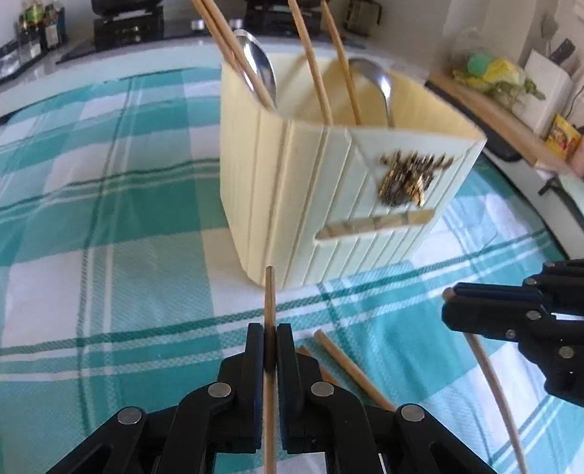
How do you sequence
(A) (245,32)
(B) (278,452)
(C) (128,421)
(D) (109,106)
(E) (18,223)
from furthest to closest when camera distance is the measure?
(D) (109,106)
(E) (18,223)
(A) (245,32)
(B) (278,452)
(C) (128,421)

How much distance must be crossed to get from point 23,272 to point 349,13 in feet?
4.08

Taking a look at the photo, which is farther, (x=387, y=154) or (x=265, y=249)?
(x=265, y=249)

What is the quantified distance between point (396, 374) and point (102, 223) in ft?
0.84

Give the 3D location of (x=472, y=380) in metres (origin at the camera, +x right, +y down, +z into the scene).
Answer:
(0.144, 0.107, 0.174)

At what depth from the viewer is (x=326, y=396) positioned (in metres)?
0.07

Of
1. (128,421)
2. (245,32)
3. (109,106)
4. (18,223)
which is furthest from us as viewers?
(109,106)

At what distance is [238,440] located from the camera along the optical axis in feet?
0.20

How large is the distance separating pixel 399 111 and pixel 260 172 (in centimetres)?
15.4

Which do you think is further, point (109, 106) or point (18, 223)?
point (109, 106)

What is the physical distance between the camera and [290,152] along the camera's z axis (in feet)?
0.39

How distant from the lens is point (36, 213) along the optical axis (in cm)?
20.4

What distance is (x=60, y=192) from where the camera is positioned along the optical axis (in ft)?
0.74

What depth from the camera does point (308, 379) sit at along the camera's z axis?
0.09 meters

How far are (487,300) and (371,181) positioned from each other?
0.08m

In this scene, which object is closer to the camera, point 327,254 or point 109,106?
point 327,254

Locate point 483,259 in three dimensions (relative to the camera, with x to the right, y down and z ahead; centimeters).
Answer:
(20.6, 2.0, 26.4)

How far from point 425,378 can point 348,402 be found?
0.14 meters

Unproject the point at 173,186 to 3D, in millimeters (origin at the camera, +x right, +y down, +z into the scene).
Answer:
(-109, -48, 252)

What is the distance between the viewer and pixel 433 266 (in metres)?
0.24

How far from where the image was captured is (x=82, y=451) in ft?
0.14

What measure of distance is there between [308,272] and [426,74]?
676 mm

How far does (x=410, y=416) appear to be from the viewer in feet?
0.21
